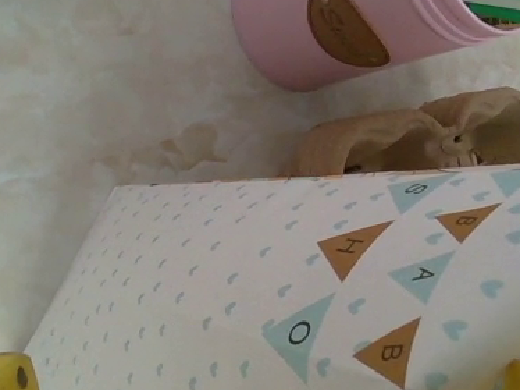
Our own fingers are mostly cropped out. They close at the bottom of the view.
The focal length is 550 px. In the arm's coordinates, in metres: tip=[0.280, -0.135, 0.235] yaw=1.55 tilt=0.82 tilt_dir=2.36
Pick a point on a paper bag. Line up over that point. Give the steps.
Paper bag: at (275, 346)
Going straight down, the gripper lands at: (3, 286)
Offset right in the picture ≈ 0.024 m
Offset up in the picture ≈ -0.001 m
Picture right, in the arm's axes = (cos(yaw), sin(yaw)) = (cos(1.55), sin(1.55)) = (0.021, 1.000)
Picture up, in the arm's axes = (-sin(yaw), cos(yaw)) = (-1.000, 0.021)
Move = offset right × picture right + offset up × picture up = 0.024 × (0.021, 1.000) + (-0.001) × (-1.000, 0.021) = (0.002, 0.024) m
New position = tip + move = (0.280, -0.135) + (0.002, 0.024) = (0.282, -0.111) m
Length of the move = √(0.002² + 0.024²) = 0.024 m
Lined up before the move (within 0.02 m)? 0.024 ≥ 0.02, so no
